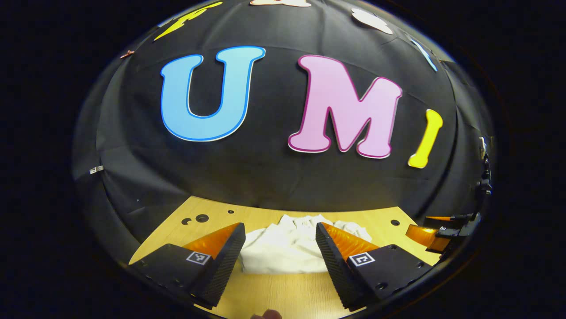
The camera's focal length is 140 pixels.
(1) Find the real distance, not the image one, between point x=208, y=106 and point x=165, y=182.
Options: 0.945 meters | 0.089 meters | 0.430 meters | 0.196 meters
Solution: 0.430 meters
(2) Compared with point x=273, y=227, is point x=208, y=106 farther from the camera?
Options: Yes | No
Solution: No
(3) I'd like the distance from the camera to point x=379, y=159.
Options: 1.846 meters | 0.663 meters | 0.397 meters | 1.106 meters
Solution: 0.397 meters
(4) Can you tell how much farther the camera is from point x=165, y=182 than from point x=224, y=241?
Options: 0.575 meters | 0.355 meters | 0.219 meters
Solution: 0.355 meters
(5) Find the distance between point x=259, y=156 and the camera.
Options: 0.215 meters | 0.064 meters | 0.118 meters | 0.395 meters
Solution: 0.395 meters
